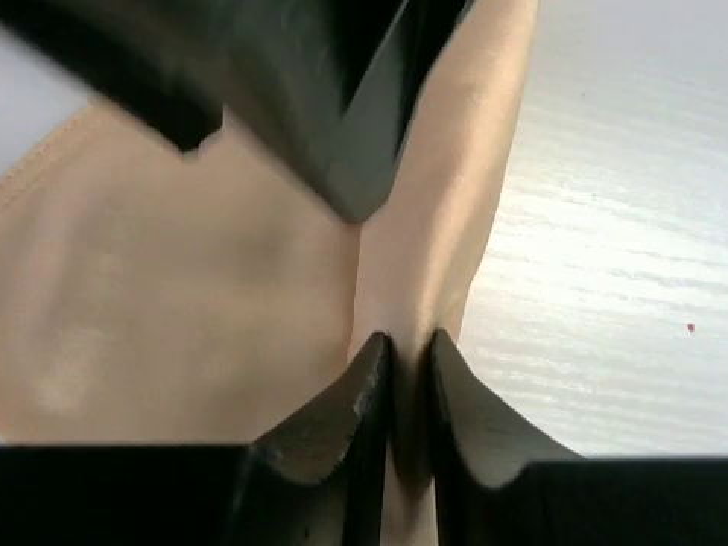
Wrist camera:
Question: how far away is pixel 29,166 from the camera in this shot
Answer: It's 0.181 meters away.

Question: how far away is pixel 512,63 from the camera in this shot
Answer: It's 0.174 meters away.

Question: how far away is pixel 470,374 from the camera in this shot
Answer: It's 0.112 meters away.

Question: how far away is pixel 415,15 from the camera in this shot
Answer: It's 0.087 meters away.

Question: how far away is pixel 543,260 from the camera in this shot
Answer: It's 0.177 meters away.

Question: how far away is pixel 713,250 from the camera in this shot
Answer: It's 0.176 meters away.

